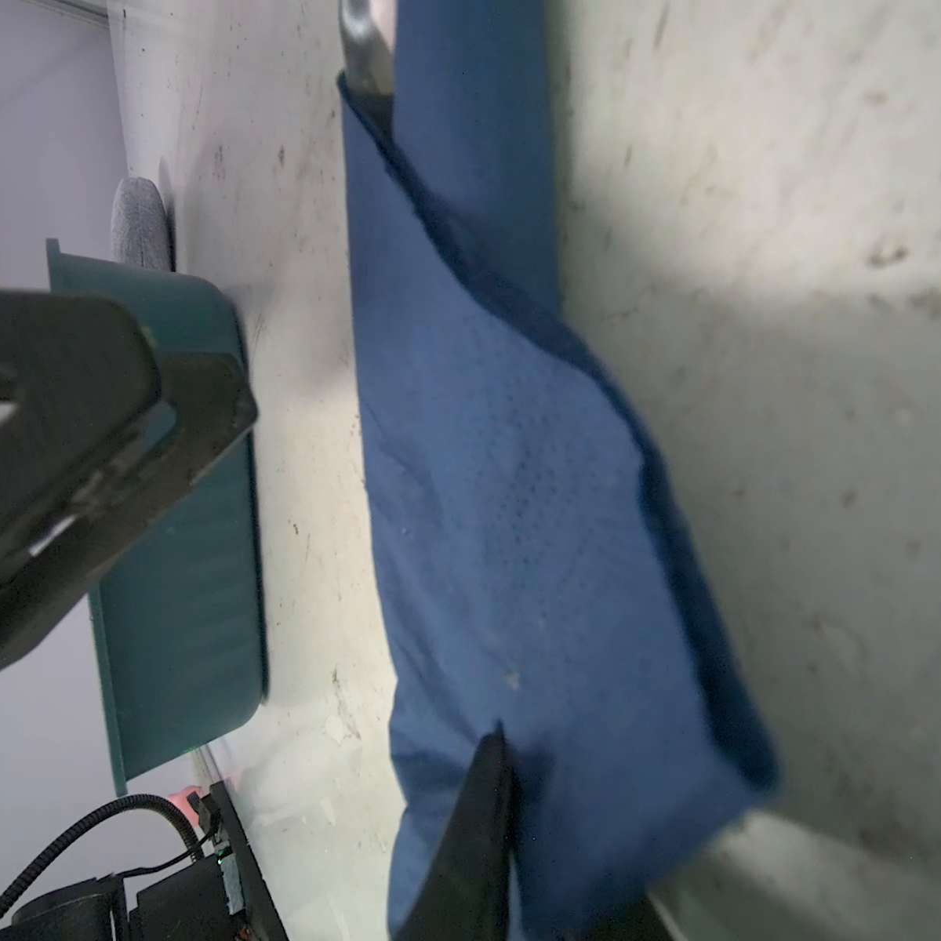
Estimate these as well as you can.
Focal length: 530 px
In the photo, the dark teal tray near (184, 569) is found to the left of the gripper.
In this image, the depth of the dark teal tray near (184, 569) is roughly 237 millimeters.
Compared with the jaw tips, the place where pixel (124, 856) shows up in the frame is lower.
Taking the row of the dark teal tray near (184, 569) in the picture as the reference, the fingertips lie below it.
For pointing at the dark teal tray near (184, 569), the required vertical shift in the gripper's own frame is down.
